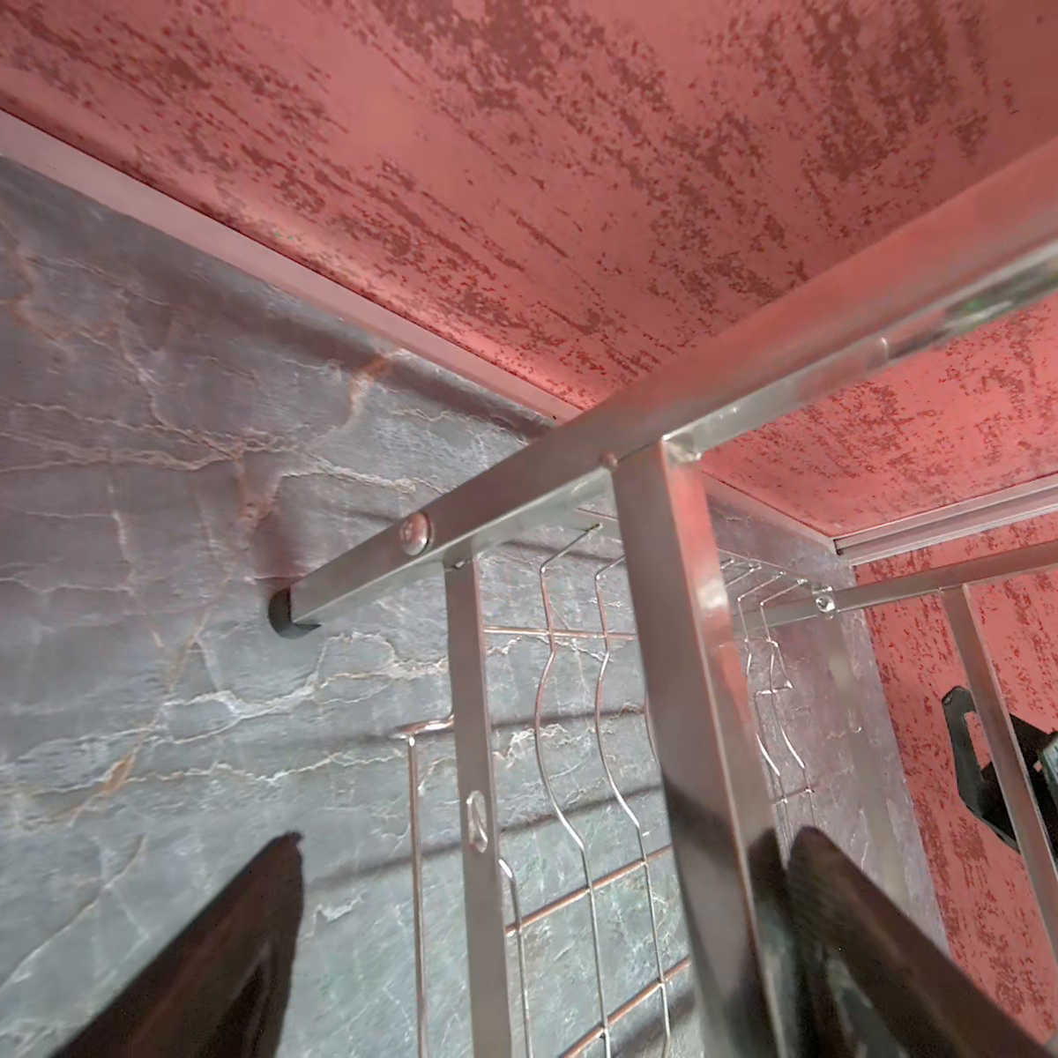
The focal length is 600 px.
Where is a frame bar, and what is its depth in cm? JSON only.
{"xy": [729, 861], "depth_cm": 8.2}
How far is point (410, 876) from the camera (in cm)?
20.5
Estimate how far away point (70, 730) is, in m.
0.149
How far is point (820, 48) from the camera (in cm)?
19.9
